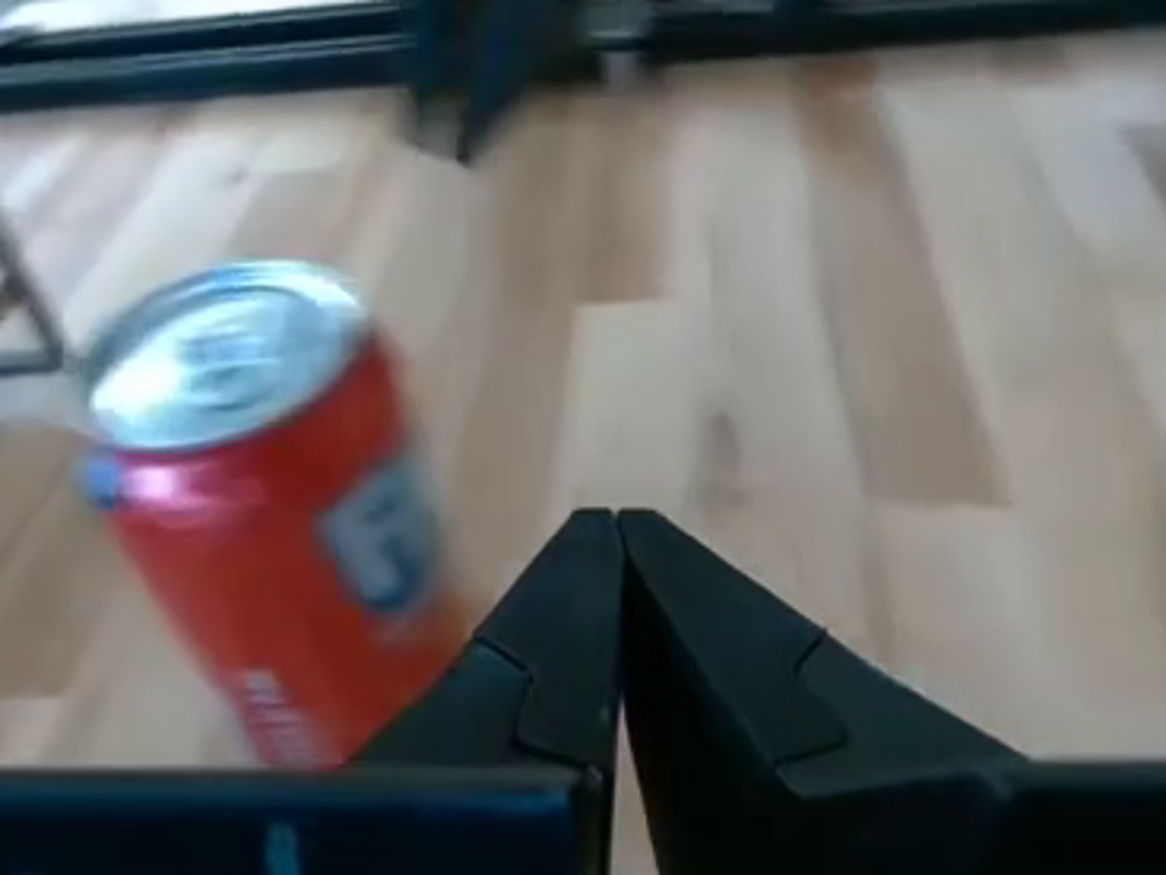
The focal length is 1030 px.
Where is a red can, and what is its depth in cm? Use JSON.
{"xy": [261, 492], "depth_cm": 18.3}
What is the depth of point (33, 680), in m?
0.29
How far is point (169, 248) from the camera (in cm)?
46.3
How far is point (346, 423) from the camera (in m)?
0.19
